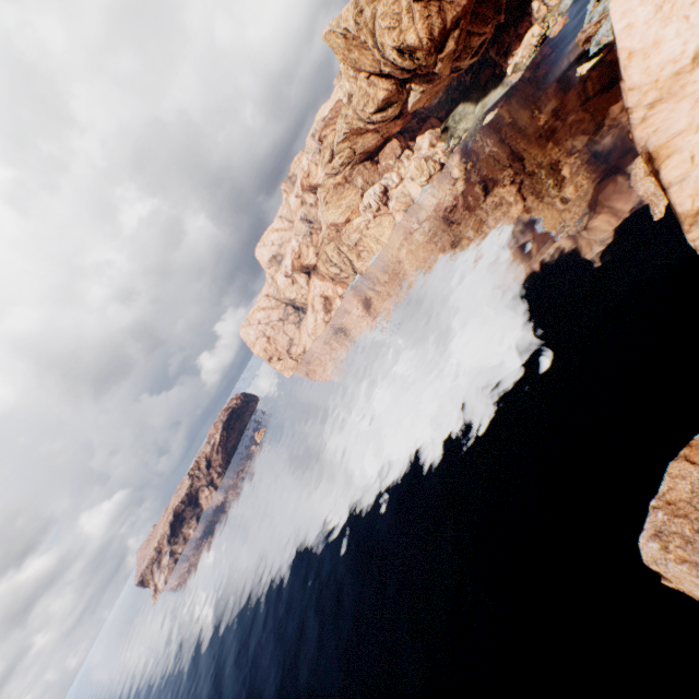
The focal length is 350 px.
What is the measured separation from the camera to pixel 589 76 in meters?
55.8

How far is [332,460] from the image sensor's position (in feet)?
218

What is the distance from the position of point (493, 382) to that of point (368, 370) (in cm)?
3657

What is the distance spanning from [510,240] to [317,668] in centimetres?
6057

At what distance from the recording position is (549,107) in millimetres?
62531

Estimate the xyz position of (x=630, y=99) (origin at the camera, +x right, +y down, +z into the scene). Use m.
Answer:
(16.03, -14.23, 19.92)

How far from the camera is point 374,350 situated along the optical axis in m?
77.2

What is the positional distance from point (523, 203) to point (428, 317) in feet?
73.8

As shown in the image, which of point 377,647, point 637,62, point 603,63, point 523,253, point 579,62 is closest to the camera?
point 637,62

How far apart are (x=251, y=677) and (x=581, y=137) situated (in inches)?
3605

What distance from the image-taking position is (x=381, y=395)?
2451 inches

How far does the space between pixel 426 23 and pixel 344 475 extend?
301 ft

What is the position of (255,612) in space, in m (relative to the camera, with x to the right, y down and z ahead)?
(-16.81, 46.74, 62.19)

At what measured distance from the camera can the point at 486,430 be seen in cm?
3647

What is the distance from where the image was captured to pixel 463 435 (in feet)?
128

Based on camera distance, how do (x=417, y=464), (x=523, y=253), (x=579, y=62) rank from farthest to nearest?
(x=579, y=62), (x=523, y=253), (x=417, y=464)

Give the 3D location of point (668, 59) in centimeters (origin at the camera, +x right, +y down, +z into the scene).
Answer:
(1658, -1505, 1814)

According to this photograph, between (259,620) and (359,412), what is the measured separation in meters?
38.8

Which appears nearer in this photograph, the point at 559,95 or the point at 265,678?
the point at 265,678

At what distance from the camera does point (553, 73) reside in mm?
69062

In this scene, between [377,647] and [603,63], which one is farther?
[603,63]

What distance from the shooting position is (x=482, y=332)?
45.9 m

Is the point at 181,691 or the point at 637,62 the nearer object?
the point at 637,62
